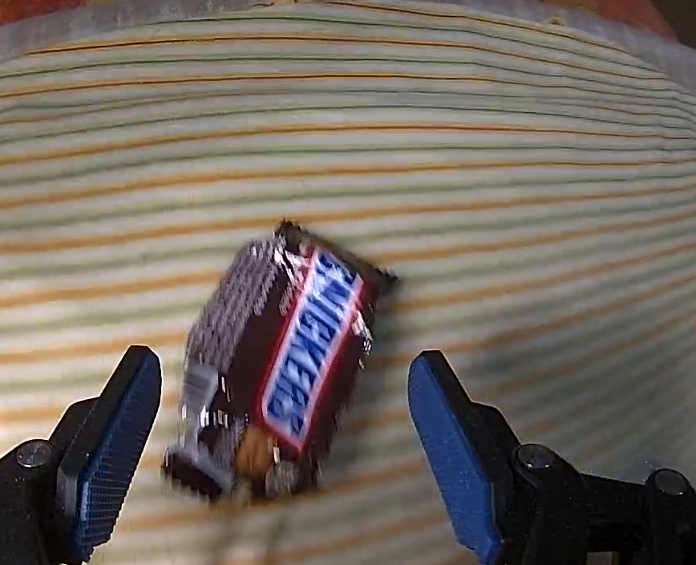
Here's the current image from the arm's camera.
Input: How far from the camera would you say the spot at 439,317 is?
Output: Around 0.173 metres.
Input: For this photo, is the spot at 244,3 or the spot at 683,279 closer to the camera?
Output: The spot at 244,3 is nearer the lens.
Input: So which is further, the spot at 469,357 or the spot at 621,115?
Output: The spot at 621,115 is more distant.
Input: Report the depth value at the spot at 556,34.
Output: About 0.254 metres.
